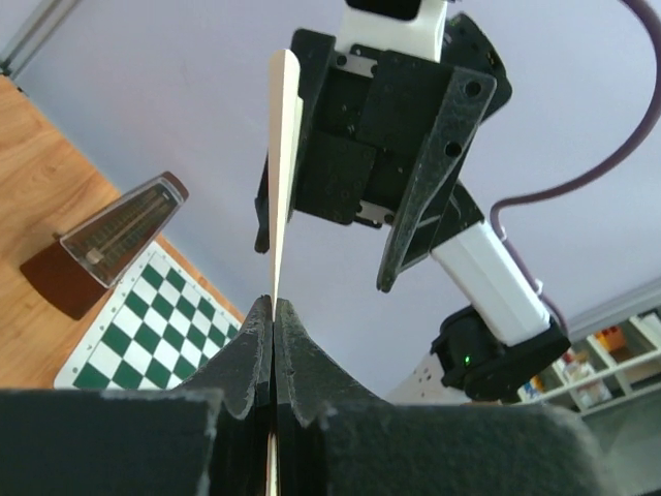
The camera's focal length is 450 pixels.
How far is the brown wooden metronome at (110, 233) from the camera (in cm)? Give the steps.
Real size ≈ 21.0 cm
Endpoints: (44, 298), (172, 174)
Size in the image = √((172 - 44)² + (298 - 174)²) = 178 px
Distance = focal length · real size / size in the image = 450 · 21.0 / 178 = 53.1 cm
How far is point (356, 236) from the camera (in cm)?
84.5
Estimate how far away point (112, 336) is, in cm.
57.0
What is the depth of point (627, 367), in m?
3.88
